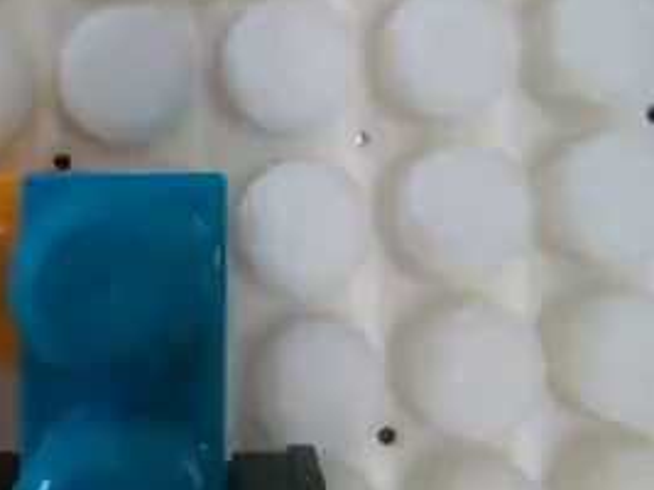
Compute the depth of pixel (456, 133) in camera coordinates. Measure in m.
0.19 m

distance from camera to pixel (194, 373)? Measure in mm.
129 mm

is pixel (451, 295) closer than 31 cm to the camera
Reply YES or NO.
YES

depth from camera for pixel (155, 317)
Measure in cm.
12 cm

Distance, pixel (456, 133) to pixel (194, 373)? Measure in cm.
9 cm

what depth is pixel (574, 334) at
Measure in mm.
198 mm

